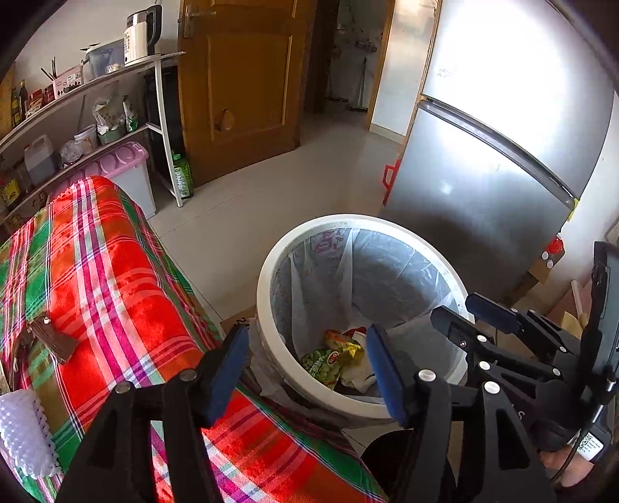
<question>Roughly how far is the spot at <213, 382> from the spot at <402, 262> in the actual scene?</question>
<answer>roughly 29.8 centimetres</answer>
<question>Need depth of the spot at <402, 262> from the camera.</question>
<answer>Roughly 31.4 centimetres from the viewpoint.</answer>
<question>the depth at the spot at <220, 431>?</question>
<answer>Around 10.1 centimetres.</answer>
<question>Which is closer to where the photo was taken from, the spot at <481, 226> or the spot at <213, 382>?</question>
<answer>The spot at <213, 382> is closer.</answer>
